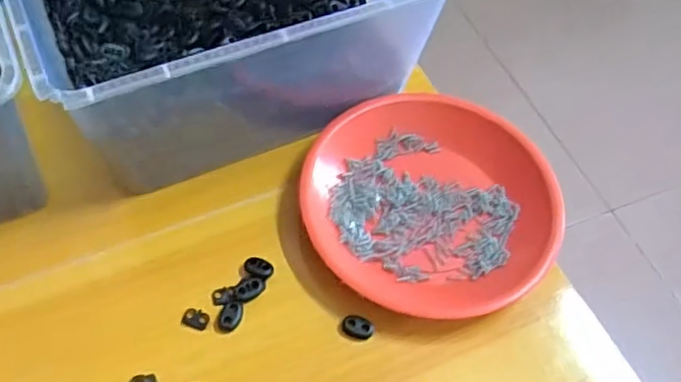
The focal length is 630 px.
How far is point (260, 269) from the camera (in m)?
0.457
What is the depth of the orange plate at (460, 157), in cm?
48.4
